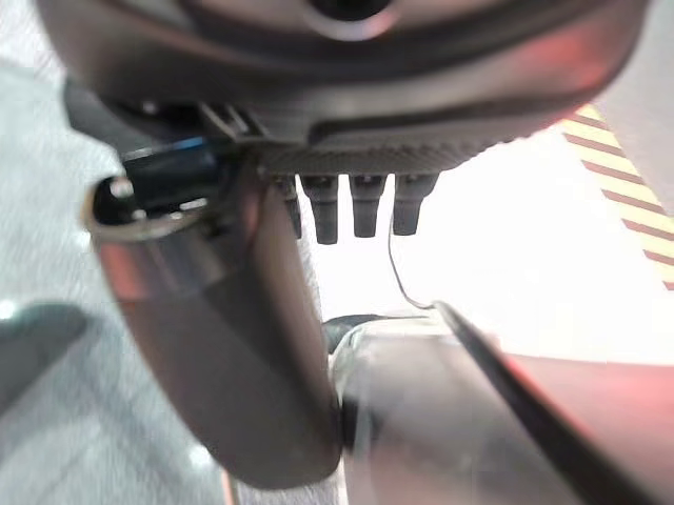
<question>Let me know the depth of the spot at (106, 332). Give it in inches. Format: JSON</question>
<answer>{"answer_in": 20.5}</answer>
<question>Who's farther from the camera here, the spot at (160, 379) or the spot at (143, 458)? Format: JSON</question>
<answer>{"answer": "spot at (143, 458)"}</answer>
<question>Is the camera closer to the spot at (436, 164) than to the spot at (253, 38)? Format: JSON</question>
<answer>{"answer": false}</answer>
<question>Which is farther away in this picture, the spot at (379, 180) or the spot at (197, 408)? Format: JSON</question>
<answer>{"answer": "spot at (379, 180)"}</answer>
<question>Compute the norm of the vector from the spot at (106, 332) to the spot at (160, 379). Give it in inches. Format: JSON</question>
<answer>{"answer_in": 22.4}</answer>
